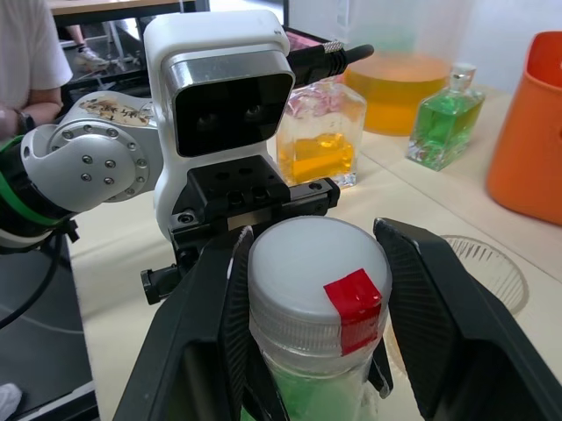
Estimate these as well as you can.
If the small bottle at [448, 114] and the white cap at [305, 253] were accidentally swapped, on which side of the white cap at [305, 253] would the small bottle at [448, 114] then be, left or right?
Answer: Left.
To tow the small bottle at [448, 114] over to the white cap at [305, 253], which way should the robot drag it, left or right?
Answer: Left.
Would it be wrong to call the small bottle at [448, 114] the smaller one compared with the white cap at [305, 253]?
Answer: Yes.
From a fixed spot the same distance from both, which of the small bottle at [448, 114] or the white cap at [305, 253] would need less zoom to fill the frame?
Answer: The small bottle.
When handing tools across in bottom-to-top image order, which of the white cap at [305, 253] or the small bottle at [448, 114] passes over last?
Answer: The small bottle.
